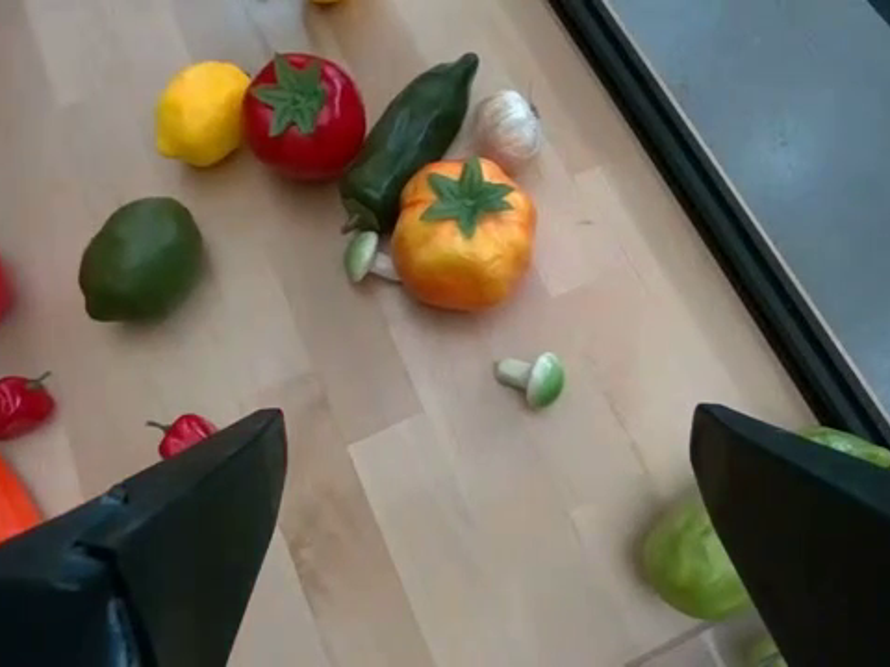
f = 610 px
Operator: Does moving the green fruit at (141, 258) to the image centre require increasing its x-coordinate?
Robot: yes
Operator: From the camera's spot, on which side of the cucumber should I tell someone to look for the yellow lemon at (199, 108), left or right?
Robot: left
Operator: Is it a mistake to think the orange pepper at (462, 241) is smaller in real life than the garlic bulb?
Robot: yes
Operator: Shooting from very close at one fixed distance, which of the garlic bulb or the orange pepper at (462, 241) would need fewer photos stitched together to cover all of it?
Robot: the garlic bulb
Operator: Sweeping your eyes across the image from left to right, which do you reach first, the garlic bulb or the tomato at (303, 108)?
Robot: the tomato
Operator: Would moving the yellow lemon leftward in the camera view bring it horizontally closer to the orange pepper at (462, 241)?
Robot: no
